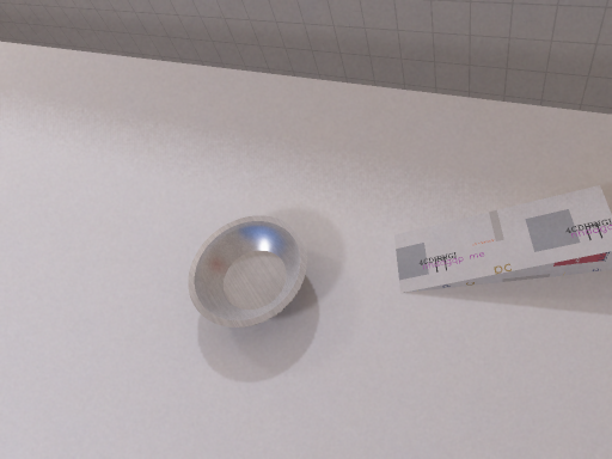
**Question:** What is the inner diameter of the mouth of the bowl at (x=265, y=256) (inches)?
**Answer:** 2.8

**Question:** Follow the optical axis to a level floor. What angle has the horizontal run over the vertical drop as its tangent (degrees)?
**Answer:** 36

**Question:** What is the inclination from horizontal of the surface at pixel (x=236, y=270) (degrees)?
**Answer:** 1

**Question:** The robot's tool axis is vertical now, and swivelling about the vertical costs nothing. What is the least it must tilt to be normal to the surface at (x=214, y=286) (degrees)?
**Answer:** 41

